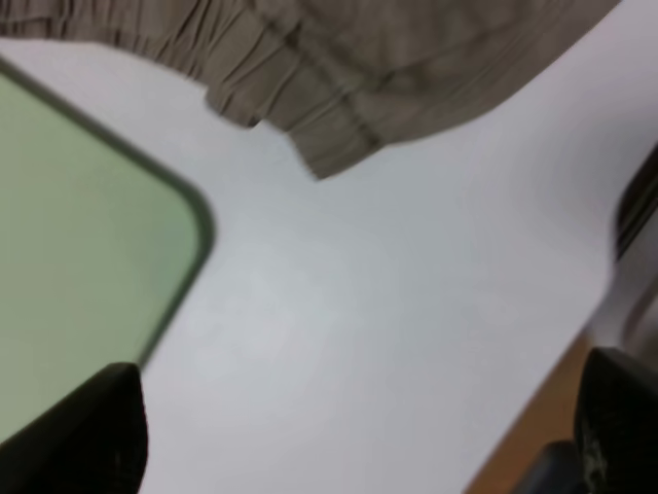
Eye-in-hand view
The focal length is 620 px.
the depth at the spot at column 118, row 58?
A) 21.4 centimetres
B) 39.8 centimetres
B
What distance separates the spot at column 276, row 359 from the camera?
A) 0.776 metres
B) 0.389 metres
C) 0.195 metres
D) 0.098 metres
B
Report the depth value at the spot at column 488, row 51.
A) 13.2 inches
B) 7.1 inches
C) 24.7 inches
A
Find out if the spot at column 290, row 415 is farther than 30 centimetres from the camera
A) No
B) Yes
B
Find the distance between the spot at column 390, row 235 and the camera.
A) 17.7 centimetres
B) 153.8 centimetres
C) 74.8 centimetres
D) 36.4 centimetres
D
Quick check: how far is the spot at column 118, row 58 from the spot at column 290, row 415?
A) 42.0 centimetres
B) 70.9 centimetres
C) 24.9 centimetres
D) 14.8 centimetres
C
